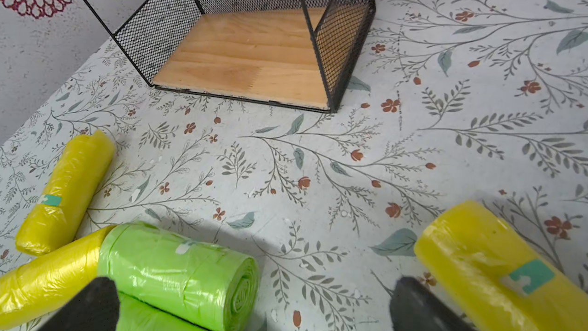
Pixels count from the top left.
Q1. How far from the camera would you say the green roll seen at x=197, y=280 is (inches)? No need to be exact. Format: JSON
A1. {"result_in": 9}

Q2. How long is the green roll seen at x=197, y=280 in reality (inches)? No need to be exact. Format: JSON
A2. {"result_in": 5}

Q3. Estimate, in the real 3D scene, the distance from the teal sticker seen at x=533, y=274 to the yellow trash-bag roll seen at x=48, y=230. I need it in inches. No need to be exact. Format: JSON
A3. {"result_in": 16}

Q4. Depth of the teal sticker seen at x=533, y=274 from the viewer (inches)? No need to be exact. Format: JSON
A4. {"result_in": 6}

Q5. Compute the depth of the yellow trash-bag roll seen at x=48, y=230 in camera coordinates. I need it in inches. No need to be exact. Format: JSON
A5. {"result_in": 13}

